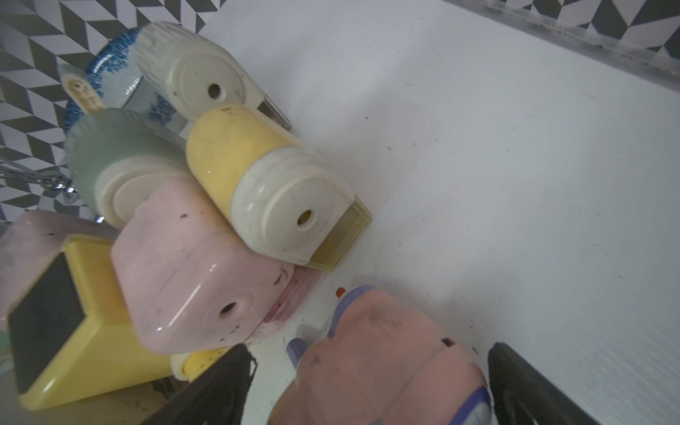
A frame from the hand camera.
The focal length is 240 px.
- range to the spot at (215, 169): 0.092 meters.
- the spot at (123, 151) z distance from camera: 0.126 meters.
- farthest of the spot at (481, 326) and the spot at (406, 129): The spot at (406, 129).
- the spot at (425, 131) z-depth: 0.172 meters.
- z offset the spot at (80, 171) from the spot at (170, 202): 0.025 meters.
